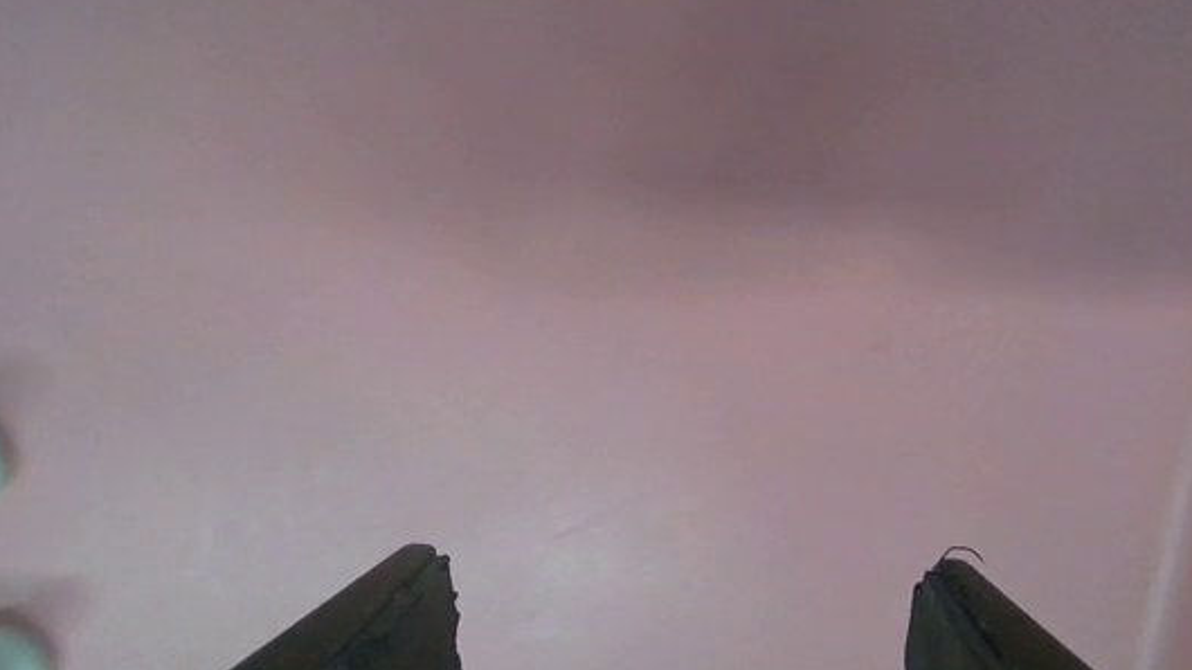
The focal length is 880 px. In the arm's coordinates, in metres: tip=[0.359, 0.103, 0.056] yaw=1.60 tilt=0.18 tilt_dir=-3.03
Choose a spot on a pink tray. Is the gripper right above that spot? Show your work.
Pink tray: pixel (687, 192)
Where the gripper would land: (696, 436)
Gap right in the image ≈ -0.002 m
Gap up in the image ≈ 0.038 m
Image right, in the arm's axes = (cos(yaw), sin(yaw)) = (cos(1.60), sin(1.60)) = (-0.029, 1.000)
Image up, in the arm's axes = (-sin(yaw), cos(yaw)) = (-1.000, -0.029)
Move = gap right × image right + gap up × image up = -0.002 × (-0.029, 1.000) + 0.038 × (-1.000, -0.029) = (-0.038, -0.003) m
Target = tip + move = (0.359, 0.103) + (-0.038, -0.003) = (0.321, 0.100) m
Distance to move = √((-0.038)² + (-0.003)²) = 0.038 m
Lined up (within 0.02 m)? 0.038 ≥ 0.02, so no
